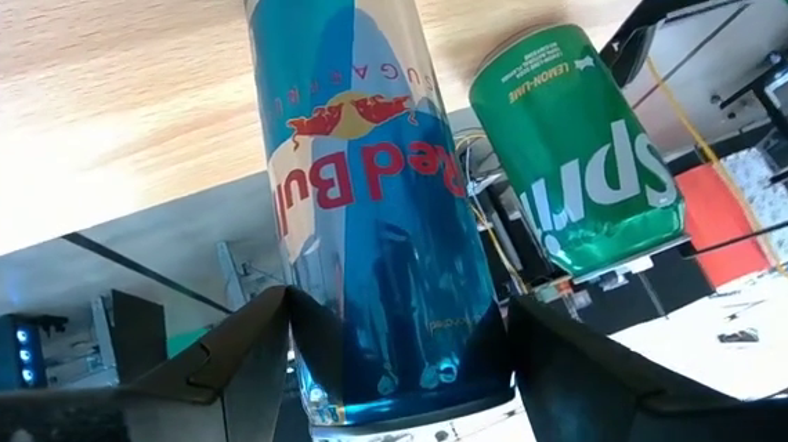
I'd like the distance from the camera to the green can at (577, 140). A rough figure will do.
201 mm
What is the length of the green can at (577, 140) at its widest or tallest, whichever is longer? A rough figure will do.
115 mm
